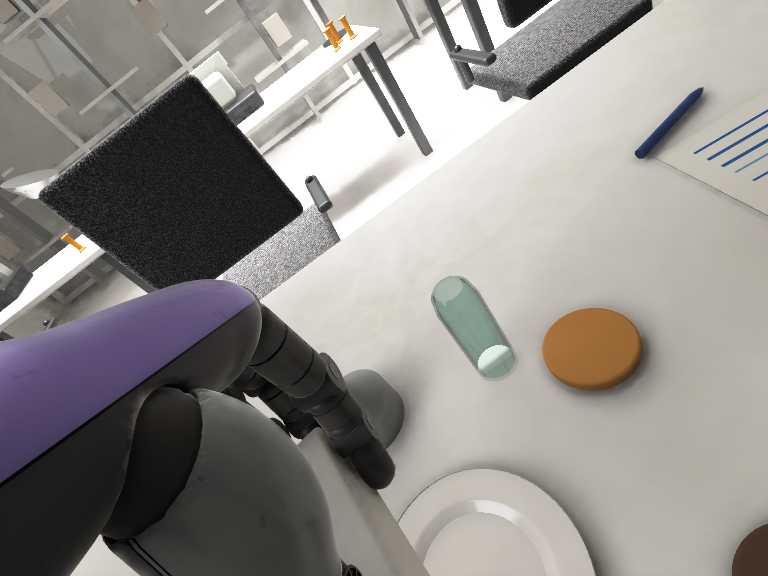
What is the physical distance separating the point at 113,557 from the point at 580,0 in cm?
209.3

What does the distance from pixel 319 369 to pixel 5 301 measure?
9.791 ft

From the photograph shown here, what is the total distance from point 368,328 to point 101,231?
30.62 inches

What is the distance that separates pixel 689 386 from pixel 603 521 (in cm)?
15.1

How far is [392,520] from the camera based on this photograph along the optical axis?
0.851 feet

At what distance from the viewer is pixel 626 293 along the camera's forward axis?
0.51m

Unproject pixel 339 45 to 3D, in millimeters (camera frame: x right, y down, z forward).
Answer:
(-241, -1312, 2353)

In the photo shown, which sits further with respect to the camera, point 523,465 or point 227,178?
point 227,178

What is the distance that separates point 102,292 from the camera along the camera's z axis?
4.30 meters

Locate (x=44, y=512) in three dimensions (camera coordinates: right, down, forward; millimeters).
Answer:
(-62, 41, 80)

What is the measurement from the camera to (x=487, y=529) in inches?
16.39

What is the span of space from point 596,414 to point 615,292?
0.513ft

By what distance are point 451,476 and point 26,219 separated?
15.854 ft

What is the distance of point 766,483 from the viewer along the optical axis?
1.113 feet

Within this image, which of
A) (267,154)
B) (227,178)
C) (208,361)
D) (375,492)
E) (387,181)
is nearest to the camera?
(208,361)

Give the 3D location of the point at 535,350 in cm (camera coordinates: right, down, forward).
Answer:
(18.1, 7.5, 52.0)

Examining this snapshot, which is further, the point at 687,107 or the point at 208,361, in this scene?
the point at 687,107

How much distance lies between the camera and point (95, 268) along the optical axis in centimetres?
433.1

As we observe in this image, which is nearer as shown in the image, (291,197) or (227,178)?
(227,178)

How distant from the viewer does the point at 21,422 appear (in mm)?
83

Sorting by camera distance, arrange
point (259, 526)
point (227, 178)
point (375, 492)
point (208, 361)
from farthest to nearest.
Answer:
point (227, 178) → point (375, 492) → point (208, 361) → point (259, 526)

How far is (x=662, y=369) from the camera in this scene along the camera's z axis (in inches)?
17.02

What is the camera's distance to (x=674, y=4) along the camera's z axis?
85.6cm
